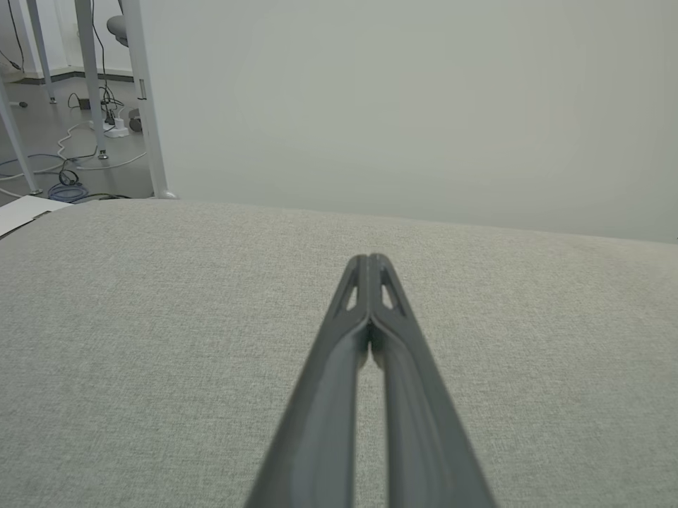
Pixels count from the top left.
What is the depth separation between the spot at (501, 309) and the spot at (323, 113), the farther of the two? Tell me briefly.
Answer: Around 0.299 m, I think.
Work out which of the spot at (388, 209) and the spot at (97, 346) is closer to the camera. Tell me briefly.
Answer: I'd say the spot at (97, 346).
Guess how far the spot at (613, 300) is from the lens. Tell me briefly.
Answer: It's 0.339 m away.
